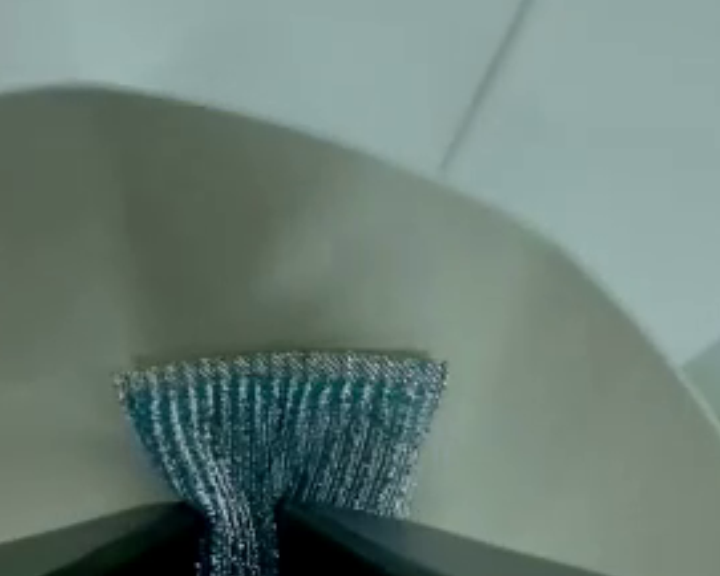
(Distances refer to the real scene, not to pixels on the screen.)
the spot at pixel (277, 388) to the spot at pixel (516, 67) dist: 9.8 cm
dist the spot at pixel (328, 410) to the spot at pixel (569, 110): 9.4 cm
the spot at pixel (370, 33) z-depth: 9.5 cm
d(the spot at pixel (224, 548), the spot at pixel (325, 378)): 5.4 cm
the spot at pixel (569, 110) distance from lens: 8.8 cm
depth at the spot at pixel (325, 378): 10.7 cm
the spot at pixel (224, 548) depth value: 9.0 cm
